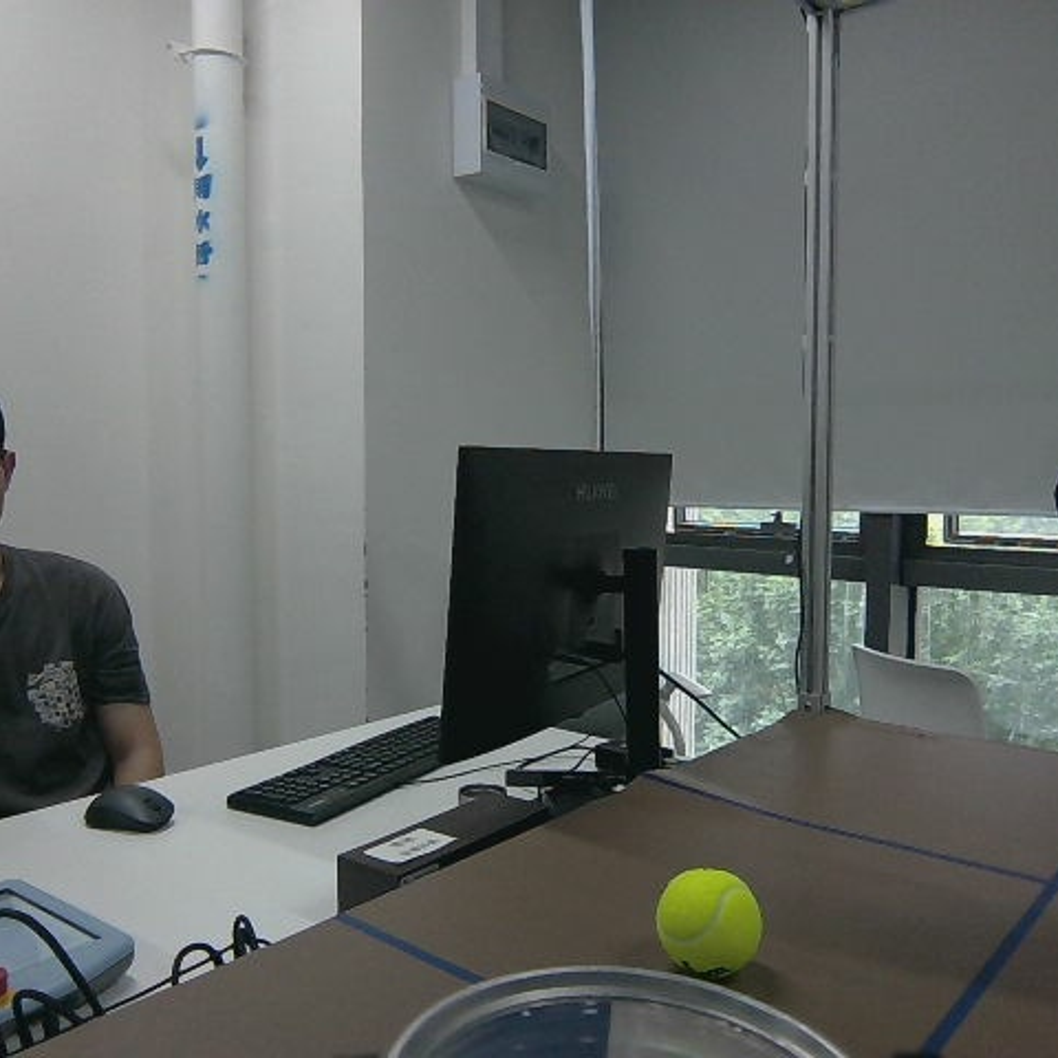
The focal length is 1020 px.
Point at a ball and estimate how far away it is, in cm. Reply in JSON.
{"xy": [706, 913], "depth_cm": 64.4}
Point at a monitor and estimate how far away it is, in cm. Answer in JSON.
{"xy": [549, 519], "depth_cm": 113.4}
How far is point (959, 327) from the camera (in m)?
2.434
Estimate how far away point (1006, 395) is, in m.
2.386
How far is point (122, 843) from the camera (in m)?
1.160
